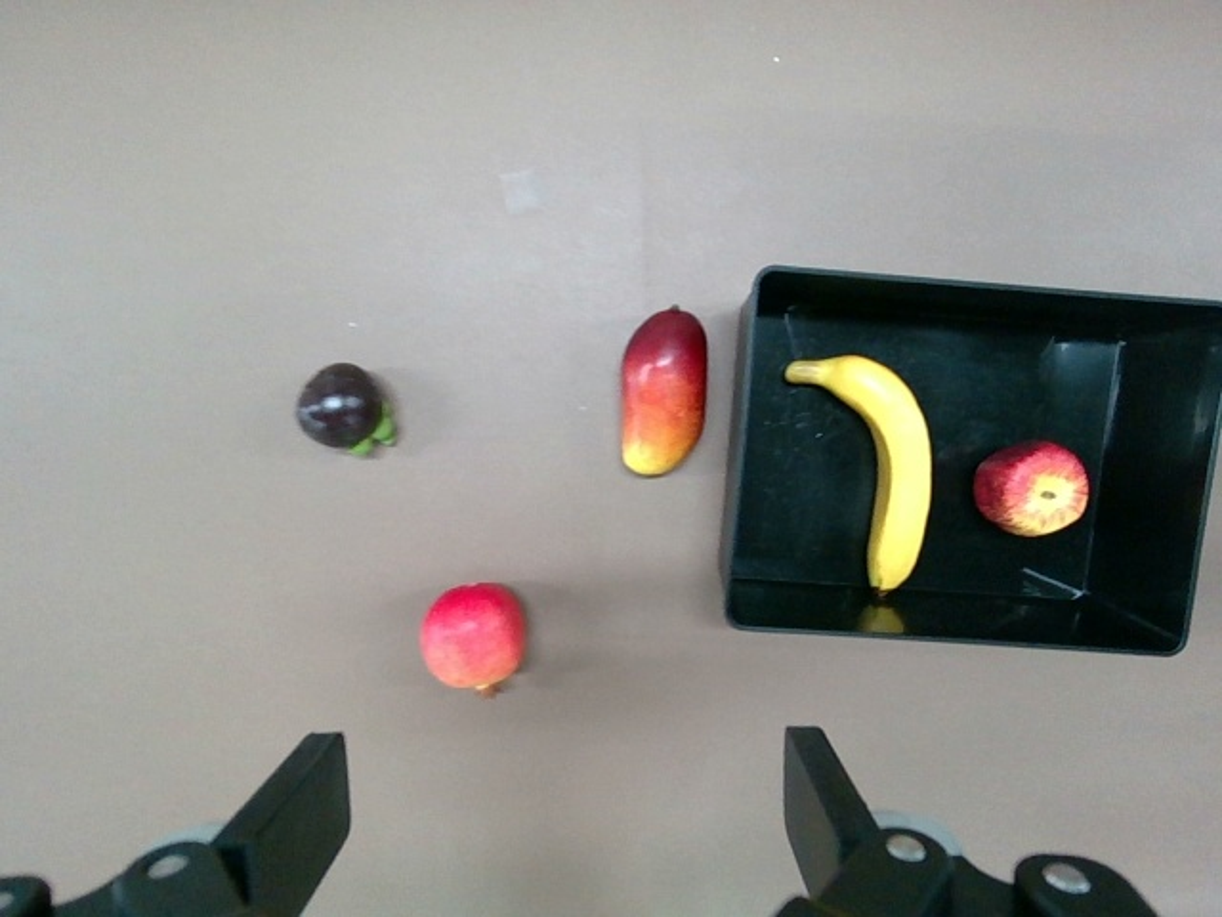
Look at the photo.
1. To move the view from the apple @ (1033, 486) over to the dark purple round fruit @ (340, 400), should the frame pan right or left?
left
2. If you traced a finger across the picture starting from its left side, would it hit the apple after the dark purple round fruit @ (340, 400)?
yes
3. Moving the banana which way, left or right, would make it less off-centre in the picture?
left
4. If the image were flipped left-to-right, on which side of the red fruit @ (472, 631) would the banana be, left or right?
left
